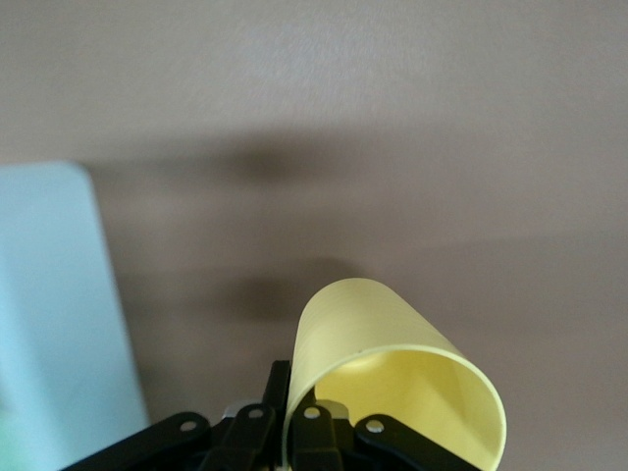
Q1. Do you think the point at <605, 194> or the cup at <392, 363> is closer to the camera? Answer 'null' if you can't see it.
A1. the cup at <392, 363>

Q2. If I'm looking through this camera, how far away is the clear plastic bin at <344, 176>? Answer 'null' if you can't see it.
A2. null

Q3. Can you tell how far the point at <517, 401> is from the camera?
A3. 289 mm

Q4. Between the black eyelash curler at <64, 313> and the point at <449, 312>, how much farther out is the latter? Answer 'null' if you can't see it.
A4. null

